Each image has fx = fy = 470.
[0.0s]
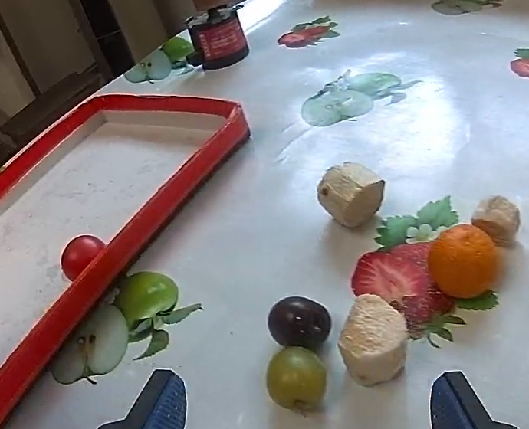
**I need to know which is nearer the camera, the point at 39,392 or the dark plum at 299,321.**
dark plum at 299,321

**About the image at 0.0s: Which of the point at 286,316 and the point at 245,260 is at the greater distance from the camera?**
point at 245,260

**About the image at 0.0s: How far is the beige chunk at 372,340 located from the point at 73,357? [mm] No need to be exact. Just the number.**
178

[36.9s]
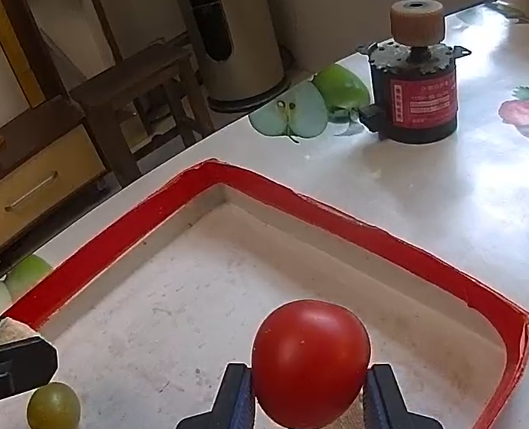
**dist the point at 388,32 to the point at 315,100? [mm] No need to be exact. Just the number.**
1495

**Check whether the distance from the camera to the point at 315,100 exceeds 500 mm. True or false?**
false

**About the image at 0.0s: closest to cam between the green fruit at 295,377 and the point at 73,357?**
green fruit at 295,377

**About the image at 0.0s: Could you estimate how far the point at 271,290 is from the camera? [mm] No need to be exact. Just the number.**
250

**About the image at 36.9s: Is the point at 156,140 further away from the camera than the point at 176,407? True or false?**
true

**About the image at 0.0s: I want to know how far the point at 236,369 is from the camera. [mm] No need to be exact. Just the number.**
219

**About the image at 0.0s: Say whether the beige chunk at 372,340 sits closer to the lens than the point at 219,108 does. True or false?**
true

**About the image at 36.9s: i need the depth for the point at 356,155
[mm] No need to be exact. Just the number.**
309

